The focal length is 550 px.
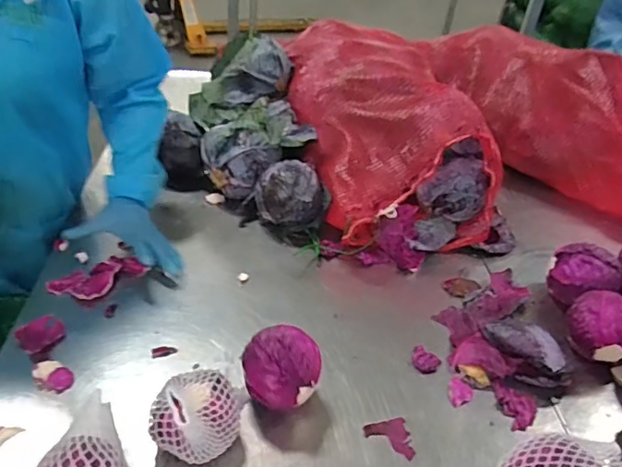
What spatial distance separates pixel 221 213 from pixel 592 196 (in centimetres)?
83.7

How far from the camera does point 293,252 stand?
3.265ft

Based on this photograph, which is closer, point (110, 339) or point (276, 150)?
point (110, 339)

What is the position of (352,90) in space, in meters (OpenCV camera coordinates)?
(0.086, -0.298, 1.141)

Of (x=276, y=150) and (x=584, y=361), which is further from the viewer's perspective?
(x=276, y=150)

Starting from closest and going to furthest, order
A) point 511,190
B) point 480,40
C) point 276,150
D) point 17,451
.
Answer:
1. point 17,451
2. point 276,150
3. point 511,190
4. point 480,40

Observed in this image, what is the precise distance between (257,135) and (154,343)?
1.580 ft

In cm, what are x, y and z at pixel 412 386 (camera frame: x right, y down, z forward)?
(14.7, 22.3, 79.7)

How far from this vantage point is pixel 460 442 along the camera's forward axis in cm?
72.3

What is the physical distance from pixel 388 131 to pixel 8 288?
76.0 cm

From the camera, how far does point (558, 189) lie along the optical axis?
50.60 inches

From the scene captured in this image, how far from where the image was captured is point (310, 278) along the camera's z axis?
96.2 centimetres

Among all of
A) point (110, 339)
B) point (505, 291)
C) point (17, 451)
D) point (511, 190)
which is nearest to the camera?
point (17, 451)

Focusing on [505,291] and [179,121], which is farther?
[179,121]

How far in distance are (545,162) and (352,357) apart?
2.504 ft

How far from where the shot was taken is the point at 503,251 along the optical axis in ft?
3.49

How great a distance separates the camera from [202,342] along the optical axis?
825 millimetres

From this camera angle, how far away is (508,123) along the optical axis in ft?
4.37

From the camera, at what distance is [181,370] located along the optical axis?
30.71 inches

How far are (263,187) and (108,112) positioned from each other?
301 millimetres

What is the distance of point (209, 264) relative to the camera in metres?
0.96

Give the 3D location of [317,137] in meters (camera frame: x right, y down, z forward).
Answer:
(0.014, -0.199, 1.129)

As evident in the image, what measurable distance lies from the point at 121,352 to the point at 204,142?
1.566 feet
